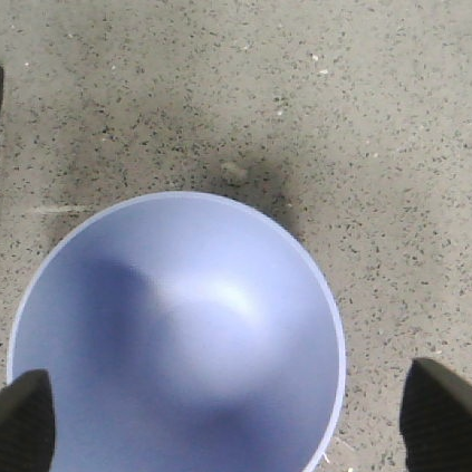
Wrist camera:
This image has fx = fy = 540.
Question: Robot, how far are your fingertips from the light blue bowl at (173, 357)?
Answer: Around 0.190 m.

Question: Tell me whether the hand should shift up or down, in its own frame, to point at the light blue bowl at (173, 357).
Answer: Down.

